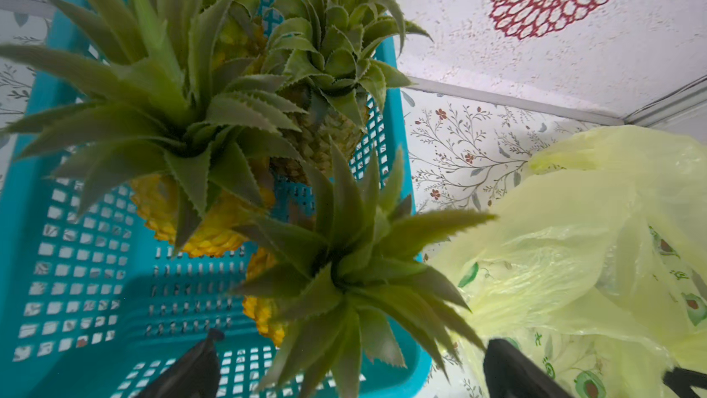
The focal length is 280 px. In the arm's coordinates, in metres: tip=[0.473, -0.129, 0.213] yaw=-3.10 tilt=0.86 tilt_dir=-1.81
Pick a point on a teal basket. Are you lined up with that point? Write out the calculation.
Teal basket: at (85, 250)
Going straight down, the gripper lands at: (296, 322)
Error right in the image ≈ -0.156 m
Error up in the image ≈ 0.049 m
Image right, in the arm's axes = (cos(yaw), sin(yaw)) = (cos(-3.10), sin(-3.10)) = (-0.999, -0.042)
Image up, in the arm's axes = (-sin(yaw), cos(yaw)) = (0.042, -0.999)
Move = error right × image right + error up × image up = -0.156 × (-0.999, -0.042) + 0.049 × (0.042, -0.999) = (0.158, -0.042) m
New position = tip + move = (0.473, -0.129) + (0.158, -0.042) = (0.631, -0.171) m
Length of the move = √(0.158² + (-0.042)²) = 0.163 m
Lined up (within 0.02 m)? 0.163 ≥ 0.02, so no
